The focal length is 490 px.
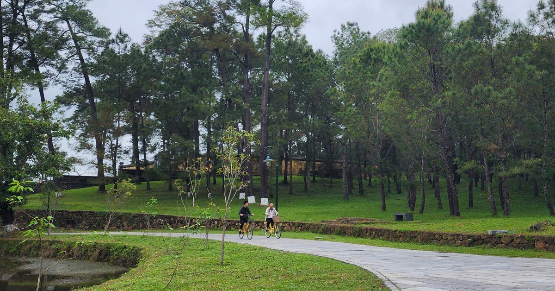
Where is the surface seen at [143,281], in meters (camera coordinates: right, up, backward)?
(-2.71, -2.75, -9.88)

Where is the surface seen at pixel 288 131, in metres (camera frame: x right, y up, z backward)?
(1.02, 1.32, -45.81)

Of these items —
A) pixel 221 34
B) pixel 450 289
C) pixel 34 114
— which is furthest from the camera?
pixel 221 34

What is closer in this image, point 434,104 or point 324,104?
point 434,104

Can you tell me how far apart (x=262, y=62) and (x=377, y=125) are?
1437cm

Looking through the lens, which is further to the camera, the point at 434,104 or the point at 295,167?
the point at 295,167

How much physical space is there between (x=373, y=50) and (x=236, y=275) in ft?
90.4

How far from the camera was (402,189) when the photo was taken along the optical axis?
50.1 meters

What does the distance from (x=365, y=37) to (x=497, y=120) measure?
24646 millimetres

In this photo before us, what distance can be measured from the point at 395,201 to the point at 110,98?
2552 centimetres

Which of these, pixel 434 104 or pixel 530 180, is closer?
pixel 434 104

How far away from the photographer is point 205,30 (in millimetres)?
41125

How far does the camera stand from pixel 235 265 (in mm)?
11375

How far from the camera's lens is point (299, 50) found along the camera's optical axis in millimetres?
43562

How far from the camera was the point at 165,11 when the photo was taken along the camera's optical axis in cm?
4200

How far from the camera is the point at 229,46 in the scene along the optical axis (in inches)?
1508

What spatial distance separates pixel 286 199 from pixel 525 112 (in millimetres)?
19562

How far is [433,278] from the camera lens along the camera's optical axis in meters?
8.93

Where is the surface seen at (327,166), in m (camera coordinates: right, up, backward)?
(5.71, -2.42, -56.09)

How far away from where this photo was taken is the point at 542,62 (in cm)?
2803

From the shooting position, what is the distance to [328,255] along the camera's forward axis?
519 inches

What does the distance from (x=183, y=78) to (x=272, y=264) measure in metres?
30.3

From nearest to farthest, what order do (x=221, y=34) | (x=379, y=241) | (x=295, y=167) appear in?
1. (x=379, y=241)
2. (x=221, y=34)
3. (x=295, y=167)
